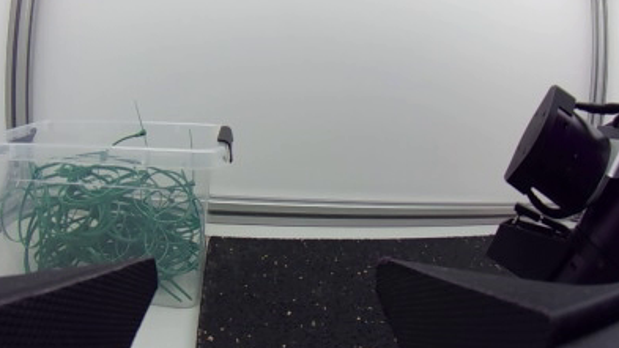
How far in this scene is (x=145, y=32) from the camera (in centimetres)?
52.4

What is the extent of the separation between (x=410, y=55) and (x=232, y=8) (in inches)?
13.18

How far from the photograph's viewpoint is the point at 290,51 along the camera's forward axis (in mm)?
586

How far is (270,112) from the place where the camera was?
60.6 centimetres

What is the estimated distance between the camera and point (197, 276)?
341 mm

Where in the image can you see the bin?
(104,207)

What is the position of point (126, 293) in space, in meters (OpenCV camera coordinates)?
(-0.047, 0.032, 0.081)

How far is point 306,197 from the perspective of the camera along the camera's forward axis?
2.148 feet

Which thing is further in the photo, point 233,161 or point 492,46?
point 492,46

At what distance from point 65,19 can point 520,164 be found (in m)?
0.680

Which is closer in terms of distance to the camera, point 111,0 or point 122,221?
point 122,221

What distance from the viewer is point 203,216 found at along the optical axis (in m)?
0.316

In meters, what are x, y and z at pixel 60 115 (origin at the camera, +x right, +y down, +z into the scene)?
(-0.442, -0.106, 0.521)

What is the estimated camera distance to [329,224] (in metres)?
0.626

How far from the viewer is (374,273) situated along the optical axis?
1.481 ft

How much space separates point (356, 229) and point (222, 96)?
1.073ft

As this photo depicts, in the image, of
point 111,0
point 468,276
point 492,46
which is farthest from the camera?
point 492,46

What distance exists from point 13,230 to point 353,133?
0.555 metres
